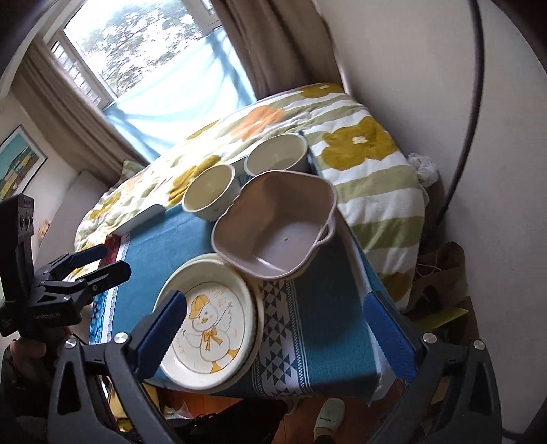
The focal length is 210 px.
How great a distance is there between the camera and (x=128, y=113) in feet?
3.763

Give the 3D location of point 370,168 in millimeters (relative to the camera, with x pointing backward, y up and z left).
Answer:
(-521, 183, -269)

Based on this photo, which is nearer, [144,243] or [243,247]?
[243,247]

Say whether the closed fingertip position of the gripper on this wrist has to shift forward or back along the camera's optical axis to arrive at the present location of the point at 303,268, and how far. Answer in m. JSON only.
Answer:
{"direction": "forward", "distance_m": 0.081}

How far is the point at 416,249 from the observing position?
1.487 ft

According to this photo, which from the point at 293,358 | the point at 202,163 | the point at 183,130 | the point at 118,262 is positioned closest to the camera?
the point at 118,262

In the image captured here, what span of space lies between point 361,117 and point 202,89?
115.2 cm

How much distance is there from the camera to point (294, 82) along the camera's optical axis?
1.078 meters

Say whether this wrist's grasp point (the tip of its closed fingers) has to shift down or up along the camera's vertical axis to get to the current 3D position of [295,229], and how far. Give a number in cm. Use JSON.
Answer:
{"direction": "up", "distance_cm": 4.3}

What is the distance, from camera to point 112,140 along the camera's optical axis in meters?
1.210

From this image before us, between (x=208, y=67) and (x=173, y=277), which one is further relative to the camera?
(x=208, y=67)

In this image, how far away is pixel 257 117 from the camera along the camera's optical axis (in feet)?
3.088

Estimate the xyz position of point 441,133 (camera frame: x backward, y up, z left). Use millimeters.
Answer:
(-427, 304, -507)

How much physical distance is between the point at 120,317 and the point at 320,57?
1488mm

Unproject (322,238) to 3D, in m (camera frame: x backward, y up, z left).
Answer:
(-0.215, -0.005, -0.050)

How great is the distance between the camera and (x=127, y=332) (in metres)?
0.322

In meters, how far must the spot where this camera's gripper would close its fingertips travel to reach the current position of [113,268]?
0.130

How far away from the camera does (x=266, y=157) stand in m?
0.373

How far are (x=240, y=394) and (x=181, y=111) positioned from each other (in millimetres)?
1676

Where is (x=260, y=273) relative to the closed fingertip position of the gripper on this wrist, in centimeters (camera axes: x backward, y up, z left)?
(-10.7, -0.8, 1.7)

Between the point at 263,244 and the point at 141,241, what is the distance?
1.206 ft

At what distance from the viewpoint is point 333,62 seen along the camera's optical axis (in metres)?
0.893

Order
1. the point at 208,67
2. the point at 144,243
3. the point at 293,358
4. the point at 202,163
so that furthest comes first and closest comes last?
the point at 208,67, the point at 202,163, the point at 144,243, the point at 293,358

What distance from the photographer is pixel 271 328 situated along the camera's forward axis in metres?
0.241

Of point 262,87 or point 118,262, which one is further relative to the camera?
point 262,87

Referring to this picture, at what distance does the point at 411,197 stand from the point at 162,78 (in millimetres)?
1637

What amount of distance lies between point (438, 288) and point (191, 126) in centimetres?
177.8
